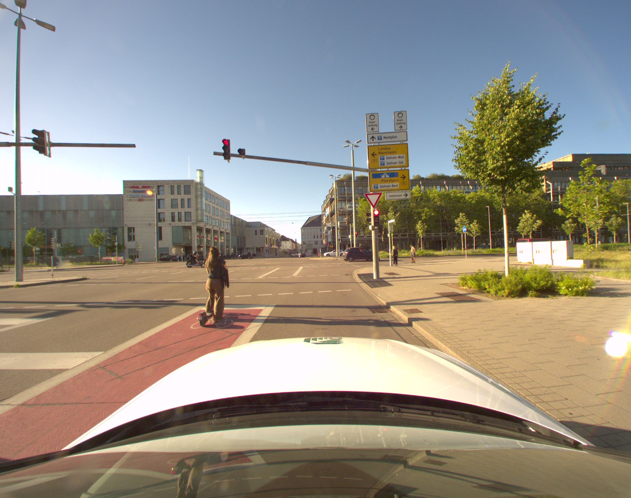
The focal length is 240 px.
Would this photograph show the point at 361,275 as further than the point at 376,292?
Yes

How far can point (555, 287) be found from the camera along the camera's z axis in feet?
20.6

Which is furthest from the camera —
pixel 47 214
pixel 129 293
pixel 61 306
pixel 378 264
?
pixel 47 214

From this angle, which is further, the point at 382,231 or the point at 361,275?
the point at 382,231

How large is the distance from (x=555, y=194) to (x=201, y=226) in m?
103

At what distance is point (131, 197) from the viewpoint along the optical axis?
198ft

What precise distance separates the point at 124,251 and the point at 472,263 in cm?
7447

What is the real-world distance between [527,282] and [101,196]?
82594 mm

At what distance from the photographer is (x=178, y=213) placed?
201 ft

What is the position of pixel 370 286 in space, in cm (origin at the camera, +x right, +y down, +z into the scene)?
(196, 148, 917)

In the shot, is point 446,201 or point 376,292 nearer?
point 376,292

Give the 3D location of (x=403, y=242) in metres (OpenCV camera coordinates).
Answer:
(23.71, -1.58, 67.12)

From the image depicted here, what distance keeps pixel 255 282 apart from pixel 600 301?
1075 centimetres

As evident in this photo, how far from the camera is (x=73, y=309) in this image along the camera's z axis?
6324mm

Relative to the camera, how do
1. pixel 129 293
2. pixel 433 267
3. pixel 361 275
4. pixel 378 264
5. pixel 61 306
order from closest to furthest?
pixel 61 306
pixel 129 293
pixel 361 275
pixel 433 267
pixel 378 264

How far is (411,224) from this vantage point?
5805 centimetres

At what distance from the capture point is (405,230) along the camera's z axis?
59.7 metres

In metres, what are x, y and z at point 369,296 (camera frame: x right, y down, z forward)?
(1.56, 1.51, 7.45)

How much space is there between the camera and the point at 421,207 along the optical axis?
6164 centimetres

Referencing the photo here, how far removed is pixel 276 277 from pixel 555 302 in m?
10.8

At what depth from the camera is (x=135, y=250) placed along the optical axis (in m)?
56.5

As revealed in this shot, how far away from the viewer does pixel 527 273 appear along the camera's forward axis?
651 cm

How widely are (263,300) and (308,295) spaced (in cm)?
146
